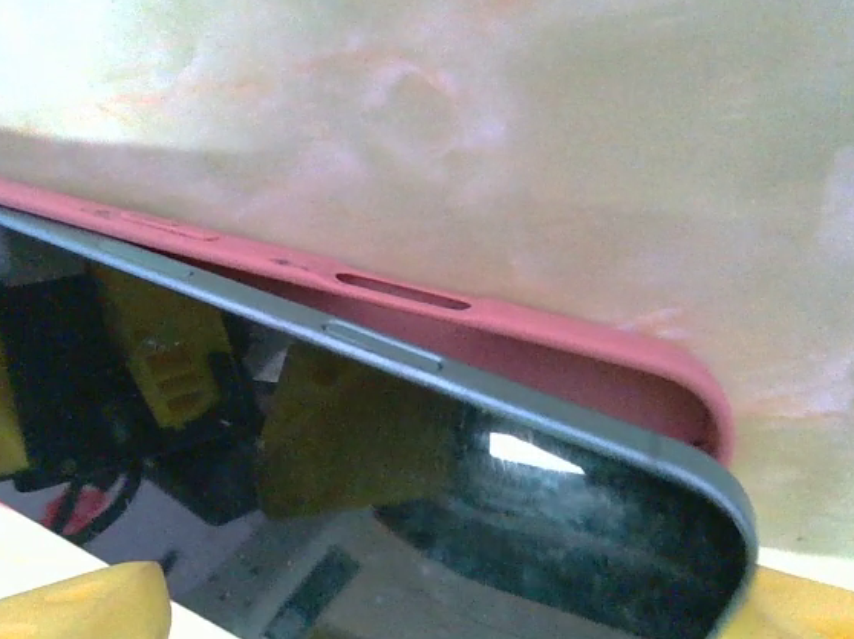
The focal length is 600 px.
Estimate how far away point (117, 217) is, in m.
0.101
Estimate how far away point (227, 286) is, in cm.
8.6
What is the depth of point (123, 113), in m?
0.101
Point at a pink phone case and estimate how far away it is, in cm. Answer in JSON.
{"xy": [635, 378], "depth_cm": 9.0}
